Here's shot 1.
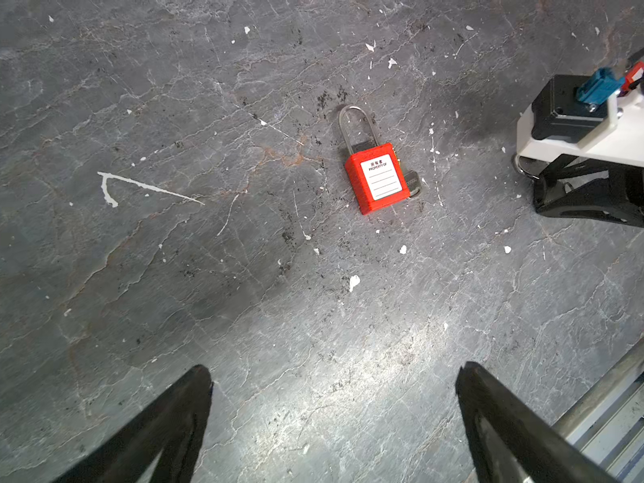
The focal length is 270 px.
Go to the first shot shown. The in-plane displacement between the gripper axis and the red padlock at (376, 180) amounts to 3.5 centimetres right and 2.3 centimetres up.
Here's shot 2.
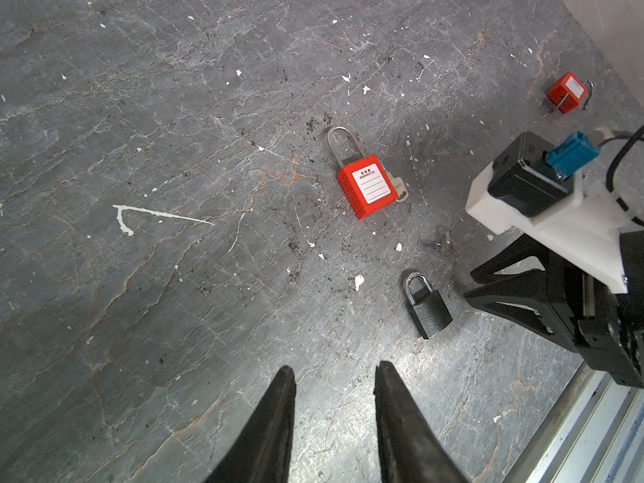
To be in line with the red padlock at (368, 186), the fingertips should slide 3.2 centimetres right.
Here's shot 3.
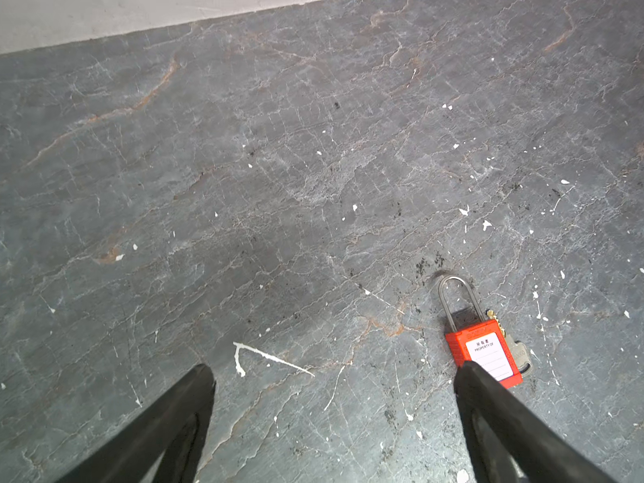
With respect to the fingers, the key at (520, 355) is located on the right.
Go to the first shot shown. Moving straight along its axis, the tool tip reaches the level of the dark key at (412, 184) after 17.3 centimetres.
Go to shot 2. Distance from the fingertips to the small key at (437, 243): 20.7 centimetres.
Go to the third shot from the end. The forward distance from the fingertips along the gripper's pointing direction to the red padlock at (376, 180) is 14.7 centimetres.
